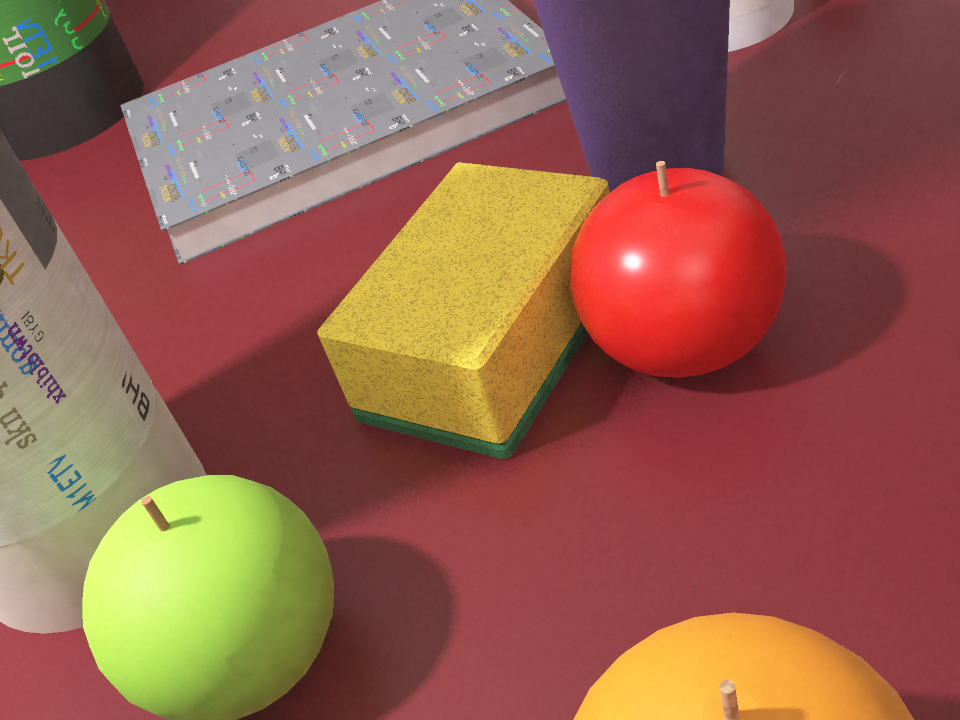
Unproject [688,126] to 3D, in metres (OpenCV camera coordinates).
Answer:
(0.071, -0.079, 0.375)

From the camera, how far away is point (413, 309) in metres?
0.324

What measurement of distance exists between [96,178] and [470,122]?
0.605ft

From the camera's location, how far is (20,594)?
0.307 metres

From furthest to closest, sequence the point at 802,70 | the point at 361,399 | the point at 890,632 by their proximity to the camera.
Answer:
the point at 802,70 → the point at 361,399 → the point at 890,632

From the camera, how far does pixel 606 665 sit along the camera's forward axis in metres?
0.271

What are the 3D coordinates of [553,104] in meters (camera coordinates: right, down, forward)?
(0.031, -0.108, 0.468)

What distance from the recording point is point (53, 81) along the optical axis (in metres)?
0.524

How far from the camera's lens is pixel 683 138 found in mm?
377

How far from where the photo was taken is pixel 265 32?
0.591 meters

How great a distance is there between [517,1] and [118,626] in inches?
15.51

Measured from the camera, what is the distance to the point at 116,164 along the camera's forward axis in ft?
1.709

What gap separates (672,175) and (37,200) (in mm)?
171

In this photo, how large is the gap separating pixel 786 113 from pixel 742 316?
0.508 ft

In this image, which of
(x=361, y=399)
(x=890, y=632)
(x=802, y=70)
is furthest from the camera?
(x=802, y=70)

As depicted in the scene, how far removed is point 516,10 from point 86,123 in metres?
0.218

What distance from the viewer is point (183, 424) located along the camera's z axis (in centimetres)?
37.3

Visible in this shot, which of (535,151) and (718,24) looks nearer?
(718,24)

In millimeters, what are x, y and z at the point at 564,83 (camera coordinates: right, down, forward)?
(29, -95, 380)

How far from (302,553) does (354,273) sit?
167mm

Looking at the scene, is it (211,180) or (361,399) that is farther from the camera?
(211,180)

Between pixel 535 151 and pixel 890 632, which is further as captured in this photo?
pixel 535 151

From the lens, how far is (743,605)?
0.900ft
